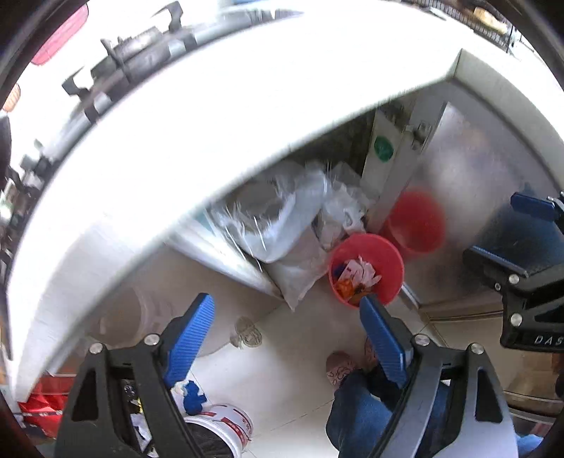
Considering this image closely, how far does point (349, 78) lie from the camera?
92 mm

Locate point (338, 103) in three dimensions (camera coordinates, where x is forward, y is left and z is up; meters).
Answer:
(0.104, -0.031, 0.077)

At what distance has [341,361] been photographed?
660 mm

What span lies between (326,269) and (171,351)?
651 mm

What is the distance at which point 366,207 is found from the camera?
0.579 metres

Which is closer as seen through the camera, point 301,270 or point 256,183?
point 256,183

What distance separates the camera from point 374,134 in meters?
0.375

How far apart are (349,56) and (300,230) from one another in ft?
1.117

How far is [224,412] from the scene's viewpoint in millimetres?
589

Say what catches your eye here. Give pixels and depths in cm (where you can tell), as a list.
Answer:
- red bin (390,259): 60.7 cm
- white bucket (229,426)

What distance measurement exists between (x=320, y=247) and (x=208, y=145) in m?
0.632

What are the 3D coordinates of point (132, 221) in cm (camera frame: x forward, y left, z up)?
(8.6, 7.5, 0.8)

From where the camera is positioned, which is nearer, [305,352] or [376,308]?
[376,308]

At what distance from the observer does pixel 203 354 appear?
2.487 feet

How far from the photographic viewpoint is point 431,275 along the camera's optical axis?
47.9 centimetres

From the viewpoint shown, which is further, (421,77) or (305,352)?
(305,352)

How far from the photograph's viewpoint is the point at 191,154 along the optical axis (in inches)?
3.25

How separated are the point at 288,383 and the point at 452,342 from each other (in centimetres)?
63.5
